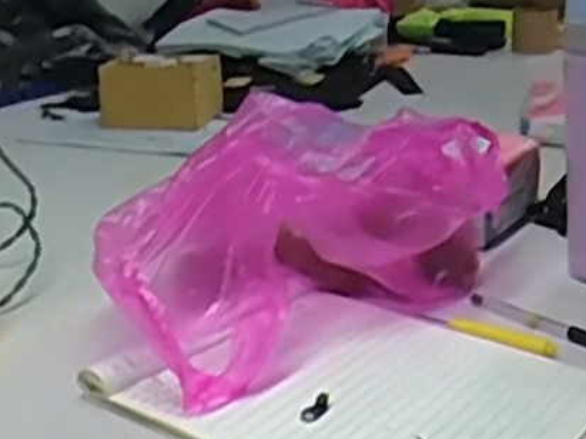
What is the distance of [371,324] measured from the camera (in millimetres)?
650

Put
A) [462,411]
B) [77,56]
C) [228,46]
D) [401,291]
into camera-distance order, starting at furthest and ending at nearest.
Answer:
[77,56] → [228,46] → [401,291] → [462,411]

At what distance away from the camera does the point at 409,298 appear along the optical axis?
0.663 meters

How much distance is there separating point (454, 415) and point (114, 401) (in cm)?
20.0

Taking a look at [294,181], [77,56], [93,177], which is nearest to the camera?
[294,181]

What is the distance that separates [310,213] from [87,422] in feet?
0.596

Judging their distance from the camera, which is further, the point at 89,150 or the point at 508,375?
the point at 89,150

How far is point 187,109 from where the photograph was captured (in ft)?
4.005

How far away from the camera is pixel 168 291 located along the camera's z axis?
1.942ft

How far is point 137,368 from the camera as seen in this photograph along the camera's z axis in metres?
0.587

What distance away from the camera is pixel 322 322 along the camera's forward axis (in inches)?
25.91

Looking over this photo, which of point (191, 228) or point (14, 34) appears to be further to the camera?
point (14, 34)

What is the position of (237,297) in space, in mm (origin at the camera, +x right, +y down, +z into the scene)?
(-35, 49, 597)

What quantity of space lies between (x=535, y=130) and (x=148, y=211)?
58.0 centimetres

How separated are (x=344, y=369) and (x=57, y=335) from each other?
0.696ft

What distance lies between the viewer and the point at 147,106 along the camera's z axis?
1.229 m

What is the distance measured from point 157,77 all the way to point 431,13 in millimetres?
790

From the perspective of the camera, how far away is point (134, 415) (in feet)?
1.830

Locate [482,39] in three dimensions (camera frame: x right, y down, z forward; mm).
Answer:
(349, -333, 1682)

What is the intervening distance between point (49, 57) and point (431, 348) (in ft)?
6.962

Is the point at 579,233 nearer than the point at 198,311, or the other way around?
the point at 198,311

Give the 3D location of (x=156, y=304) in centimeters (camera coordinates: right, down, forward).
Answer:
(-7.9, 4.9, 55.6)

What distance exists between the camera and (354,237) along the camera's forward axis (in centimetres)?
62.9
